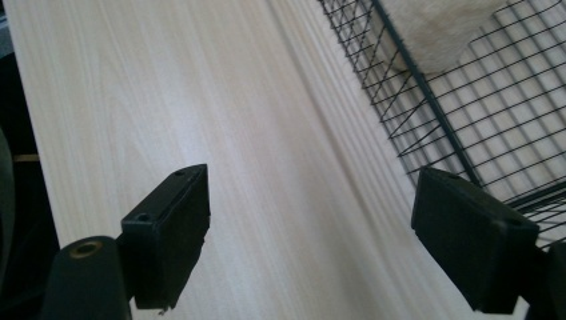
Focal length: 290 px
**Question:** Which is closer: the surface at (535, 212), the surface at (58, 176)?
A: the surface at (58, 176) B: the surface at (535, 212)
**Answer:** B

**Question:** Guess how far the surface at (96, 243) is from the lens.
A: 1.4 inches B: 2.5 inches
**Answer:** B

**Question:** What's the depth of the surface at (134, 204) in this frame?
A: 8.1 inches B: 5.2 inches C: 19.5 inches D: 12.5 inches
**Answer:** A

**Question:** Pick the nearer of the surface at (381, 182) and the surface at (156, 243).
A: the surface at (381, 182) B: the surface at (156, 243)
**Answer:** B

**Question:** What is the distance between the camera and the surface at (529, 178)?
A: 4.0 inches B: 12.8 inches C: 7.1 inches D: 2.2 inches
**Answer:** C

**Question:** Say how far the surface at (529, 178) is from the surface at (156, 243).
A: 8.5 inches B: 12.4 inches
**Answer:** A

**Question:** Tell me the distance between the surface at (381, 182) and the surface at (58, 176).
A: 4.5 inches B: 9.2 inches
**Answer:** B

